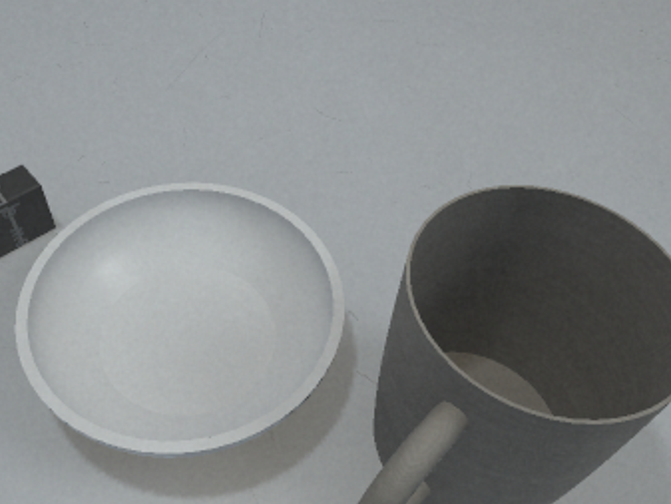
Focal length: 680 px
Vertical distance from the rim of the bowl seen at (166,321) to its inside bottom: 3 centimetres
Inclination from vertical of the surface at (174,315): 90°
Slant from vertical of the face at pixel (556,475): 1°
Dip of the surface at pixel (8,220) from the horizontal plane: 90°
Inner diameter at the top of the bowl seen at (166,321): 12 centimetres
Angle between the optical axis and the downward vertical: 39°
